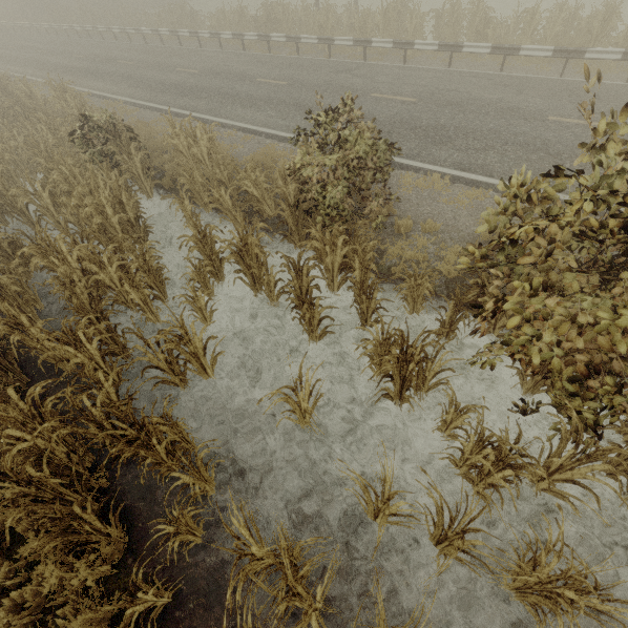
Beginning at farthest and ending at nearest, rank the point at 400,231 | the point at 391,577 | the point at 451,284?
1. the point at 400,231
2. the point at 451,284
3. the point at 391,577

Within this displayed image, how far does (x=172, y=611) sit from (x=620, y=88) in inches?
662

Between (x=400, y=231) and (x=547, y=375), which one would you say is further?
(x=400, y=231)

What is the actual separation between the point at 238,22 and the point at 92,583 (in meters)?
27.8

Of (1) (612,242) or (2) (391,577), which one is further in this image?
(2) (391,577)

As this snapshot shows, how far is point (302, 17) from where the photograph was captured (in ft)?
60.9

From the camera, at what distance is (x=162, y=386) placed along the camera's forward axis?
611cm

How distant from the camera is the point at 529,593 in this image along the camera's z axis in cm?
348

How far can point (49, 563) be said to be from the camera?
3.97m

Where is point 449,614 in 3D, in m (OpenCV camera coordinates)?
(1.55, 3.44, 3.82)

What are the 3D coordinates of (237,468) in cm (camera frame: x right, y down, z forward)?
(-115, 234, 506)

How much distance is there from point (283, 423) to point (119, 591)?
2.88m

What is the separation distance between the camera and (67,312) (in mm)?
7605

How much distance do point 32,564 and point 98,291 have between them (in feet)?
16.2

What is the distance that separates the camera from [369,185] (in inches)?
292

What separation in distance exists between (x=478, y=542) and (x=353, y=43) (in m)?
18.7

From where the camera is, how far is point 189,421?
5627 mm

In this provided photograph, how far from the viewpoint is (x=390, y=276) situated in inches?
281

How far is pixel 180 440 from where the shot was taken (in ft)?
16.1

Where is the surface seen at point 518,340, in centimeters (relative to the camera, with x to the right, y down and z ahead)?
(227, 30, 376)

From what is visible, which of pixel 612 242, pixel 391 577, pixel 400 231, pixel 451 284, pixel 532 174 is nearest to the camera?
pixel 612 242

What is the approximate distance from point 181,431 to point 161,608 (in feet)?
6.50

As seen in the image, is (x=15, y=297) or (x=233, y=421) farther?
(x=15, y=297)
